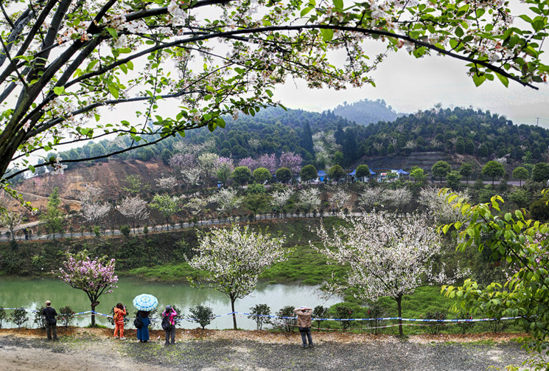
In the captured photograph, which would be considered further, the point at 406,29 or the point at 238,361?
the point at 238,361

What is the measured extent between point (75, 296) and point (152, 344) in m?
13.5

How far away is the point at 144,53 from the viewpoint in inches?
121

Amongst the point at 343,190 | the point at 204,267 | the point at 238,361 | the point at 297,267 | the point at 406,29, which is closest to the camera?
the point at 406,29

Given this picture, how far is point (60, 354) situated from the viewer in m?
10.4

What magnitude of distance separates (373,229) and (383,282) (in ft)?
9.08

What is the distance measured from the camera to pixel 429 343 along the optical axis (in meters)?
11.1

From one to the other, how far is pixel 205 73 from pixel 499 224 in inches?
123

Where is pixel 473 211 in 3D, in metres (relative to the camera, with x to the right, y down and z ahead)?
(1.55, 0.20, 2.80)

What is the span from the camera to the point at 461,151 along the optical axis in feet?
220

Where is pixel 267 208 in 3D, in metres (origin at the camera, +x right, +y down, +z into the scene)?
(-0.79, 2.69, 42.30)

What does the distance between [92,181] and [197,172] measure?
1648cm

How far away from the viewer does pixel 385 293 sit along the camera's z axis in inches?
500

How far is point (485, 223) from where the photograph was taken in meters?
2.75

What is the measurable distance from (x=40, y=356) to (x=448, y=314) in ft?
49.3

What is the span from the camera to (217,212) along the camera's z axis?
1896 inches

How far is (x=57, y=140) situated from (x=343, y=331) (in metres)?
11.1

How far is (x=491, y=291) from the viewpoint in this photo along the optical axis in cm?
353

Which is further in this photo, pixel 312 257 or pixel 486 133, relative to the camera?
pixel 486 133

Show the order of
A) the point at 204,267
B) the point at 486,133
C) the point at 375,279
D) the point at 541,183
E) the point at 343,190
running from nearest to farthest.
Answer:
the point at 375,279 < the point at 204,267 < the point at 541,183 < the point at 343,190 < the point at 486,133

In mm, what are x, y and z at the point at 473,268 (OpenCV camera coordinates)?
(11715, 4905, 21203)

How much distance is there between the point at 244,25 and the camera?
330 centimetres
